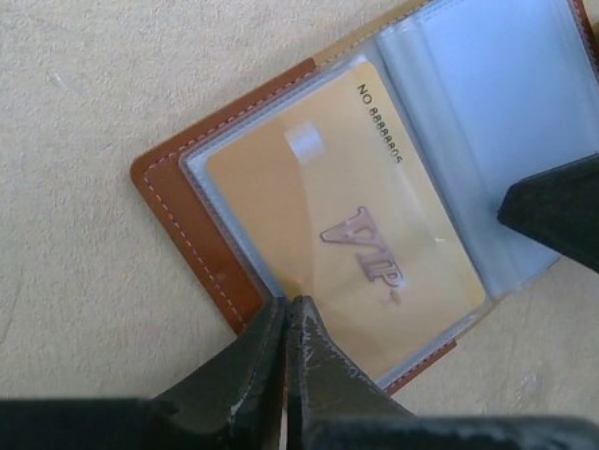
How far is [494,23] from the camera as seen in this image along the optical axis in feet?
0.528

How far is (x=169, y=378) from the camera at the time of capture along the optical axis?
0.148 m

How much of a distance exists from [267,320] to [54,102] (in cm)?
7.7

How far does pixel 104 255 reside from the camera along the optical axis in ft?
0.459

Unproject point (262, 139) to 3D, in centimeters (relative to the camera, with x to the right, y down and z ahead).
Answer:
(-1.0, -2.4, 14.5)

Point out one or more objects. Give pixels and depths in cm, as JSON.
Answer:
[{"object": "golden tan credit card", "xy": [344, 218], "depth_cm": 15.3}, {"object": "brown leather card holder", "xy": [228, 257], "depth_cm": 14.8}]

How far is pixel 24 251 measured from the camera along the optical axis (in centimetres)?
13.4

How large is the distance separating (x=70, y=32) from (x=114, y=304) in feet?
0.233

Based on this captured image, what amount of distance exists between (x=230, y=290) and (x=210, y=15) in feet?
0.252

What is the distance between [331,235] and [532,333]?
95mm

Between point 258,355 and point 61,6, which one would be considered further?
point 61,6

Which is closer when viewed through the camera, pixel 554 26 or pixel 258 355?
pixel 258 355

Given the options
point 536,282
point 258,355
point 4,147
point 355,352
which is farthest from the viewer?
point 536,282

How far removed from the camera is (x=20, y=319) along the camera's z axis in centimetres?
13.5

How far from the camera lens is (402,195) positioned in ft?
0.513

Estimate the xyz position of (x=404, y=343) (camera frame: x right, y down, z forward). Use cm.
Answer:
(3.4, 3.8, 16.5)

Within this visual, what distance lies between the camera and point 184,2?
0.141 m

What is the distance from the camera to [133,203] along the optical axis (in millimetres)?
141
